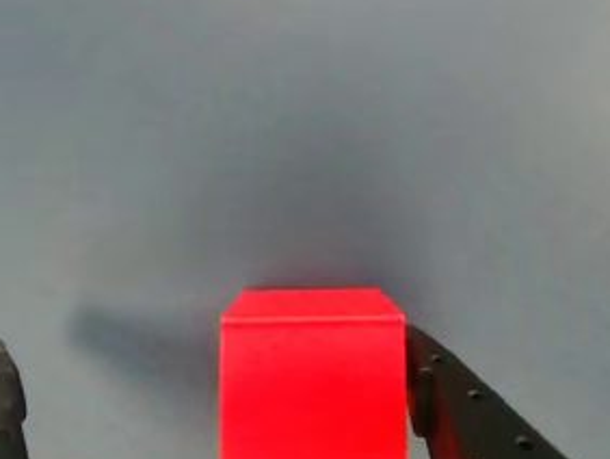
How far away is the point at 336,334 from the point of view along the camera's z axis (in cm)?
10.7

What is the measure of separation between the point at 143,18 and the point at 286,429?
0.337ft

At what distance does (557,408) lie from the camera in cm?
14.8

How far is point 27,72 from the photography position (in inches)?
5.16

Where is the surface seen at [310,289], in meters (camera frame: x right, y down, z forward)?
(0.001, 0.015, 0.142)

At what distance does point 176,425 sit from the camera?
0.142 metres

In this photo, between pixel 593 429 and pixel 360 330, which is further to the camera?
pixel 593 429

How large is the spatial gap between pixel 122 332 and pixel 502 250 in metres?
0.102

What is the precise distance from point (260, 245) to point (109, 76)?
59 mm

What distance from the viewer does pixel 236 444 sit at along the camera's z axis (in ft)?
0.355

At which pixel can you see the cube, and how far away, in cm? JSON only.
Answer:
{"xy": [312, 399], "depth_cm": 10.8}

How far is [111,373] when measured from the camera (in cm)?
14.0

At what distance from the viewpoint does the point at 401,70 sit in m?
0.136

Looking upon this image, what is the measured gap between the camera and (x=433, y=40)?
135mm

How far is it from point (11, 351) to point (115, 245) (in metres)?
0.036

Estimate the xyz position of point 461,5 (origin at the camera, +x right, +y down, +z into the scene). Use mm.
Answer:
(41, -58, 134)
